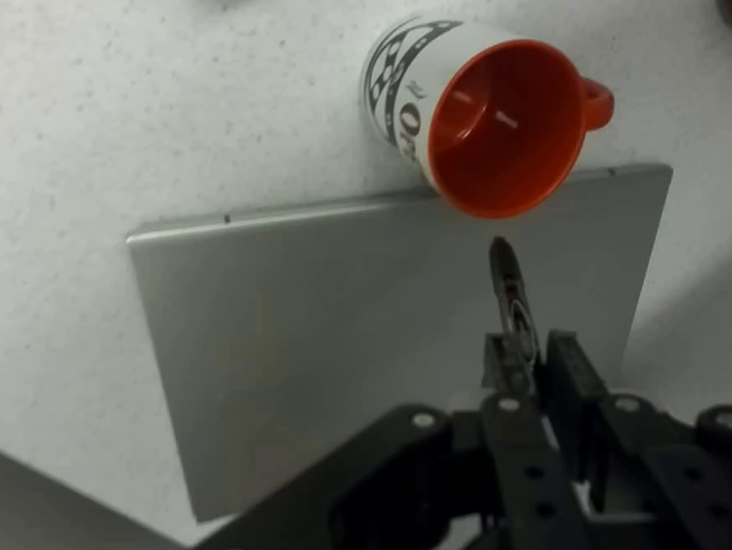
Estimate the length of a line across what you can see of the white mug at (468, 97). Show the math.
True span ≈ 11.8 cm
Opposite edges: (388, 32), (566, 177)
Span in pixels = sqrt((566 - 388)^2 + (177 - 32)^2) = 230 px
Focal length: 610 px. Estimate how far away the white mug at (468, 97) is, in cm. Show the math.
Depth = focal length * true span / span in pixels = 610 * 11.8 / 230 = 31.3 cm
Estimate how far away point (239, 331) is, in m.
0.36
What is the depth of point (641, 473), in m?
0.10
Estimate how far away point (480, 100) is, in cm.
33.7
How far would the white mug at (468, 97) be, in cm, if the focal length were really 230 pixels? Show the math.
Depth = focal length * true span / span in pixels = 230 * 11.8 / 230 = 11.8 cm
